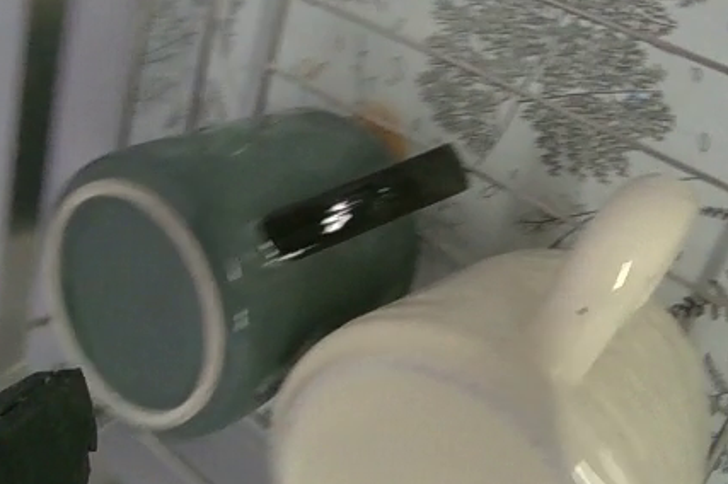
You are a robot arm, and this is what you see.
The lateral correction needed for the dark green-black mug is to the left.
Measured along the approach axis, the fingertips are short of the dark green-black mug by 8.8cm.
